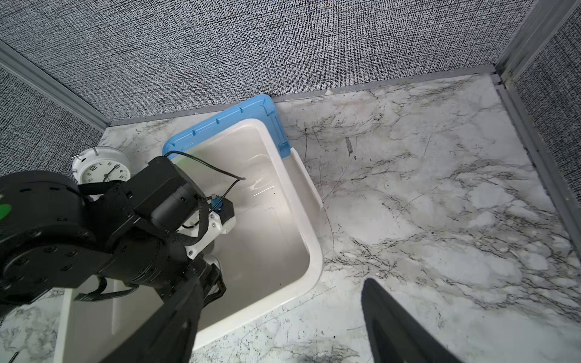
The surface at (139, 192) is at a depth of 201mm.
Ranking the surface at (460, 269) and the surface at (157, 329) by depth, the farther comes out as the surface at (460, 269).
The surface at (139, 192) lies at a distance from the surface at (77, 74) of about 690mm.
The direct distance between the surface at (460, 269) and the surface at (495, 179) works out to 161mm.
